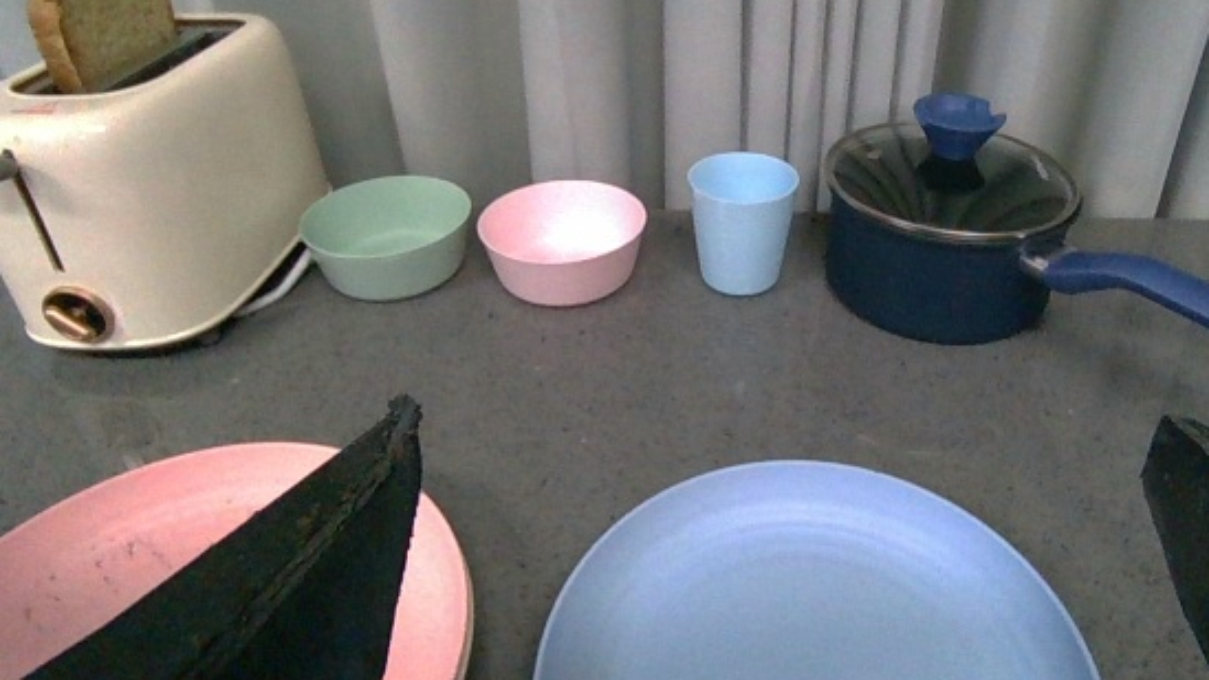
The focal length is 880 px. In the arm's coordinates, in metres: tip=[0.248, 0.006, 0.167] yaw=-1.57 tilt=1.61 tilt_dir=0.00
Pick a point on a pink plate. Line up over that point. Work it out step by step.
Pink plate: pixel (133, 551)
Going straight down, the gripper lands: below the image
Error right in the image: about -0.278 m
Error up in the image: about 0.210 m
Image right, in the arm's axes = (cos(yaw), sin(yaw)) = (cos(-1.57), sin(-1.57)) = (0.001, -1.000)
Image up, in the arm's axes = (-sin(yaw), cos(yaw)) = (1.000, 0.001)
Move = error right * image right + error up * image up = -0.278 * (0.001, -1.000) + 0.210 * (1.000, 0.001) = (0.210, 0.278) m
Goal = tip + move = (0.248, 0.006) + (0.210, 0.278) = (0.458, 0.284) m
Distance to move = sqrt(0.210^2 + 0.278^2) = 0.348 m
Lined up before moving (within 0.02 m)? 0.348 >= 0.02, so no
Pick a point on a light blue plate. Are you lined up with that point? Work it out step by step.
Light blue plate: pixel (818, 632)
Going straight down, the gripper lands: below the image
Error right in the image: about 0.035 m
Error up in the image: about 0.183 m
Image right, in the arm's axes = (cos(yaw), sin(yaw)) = (cos(-1.57), sin(-1.57)) = (0.001, -1.000)
Image up, in the arm's axes = (-sin(yaw), cos(yaw)) = (1.000, 0.001)
Move = error right * image right + error up * image up = 0.035 * (0.001, -1.000) + 0.183 * (1.000, 0.001) = (0.183, -0.035) m
Goal = tip + move = (0.248, 0.006) + (0.183, -0.035) = (0.431, -0.029) m
Distance to move = sqrt(0.183^2 + (-0.035)^2) = 0.186 m
Lined up (within 0.02 m)? 0.186 >= 0.02, so no
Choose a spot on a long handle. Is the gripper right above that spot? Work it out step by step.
Long handle: pixel (1201, 311)
Going straight down, the gripper lands: below the image
Error right in the image: about 0.244 m
Error up in the image: about 0.304 m
Image right, in the arm's axes = (cos(yaw), sin(yaw)) = (cos(-1.57), sin(-1.57)) = (0.001, -1.000)
Image up, in the arm's axes = (-sin(yaw), cos(yaw)) = (1.000, 0.001)
Move = error right * image right + error up * image up = 0.244 * (0.001, -1.000) + 0.304 * (1.000, 0.001) = (0.304, -0.244) m
Goal = tip + move = (0.248, 0.006) + (0.304, -0.244) = (0.552, -0.238) m
Distance to move = sqrt(0.304^2 + (-0.244)^2) = 0.390 m
Lined up (within 0.02 m)? 0.390 >= 0.02, so no
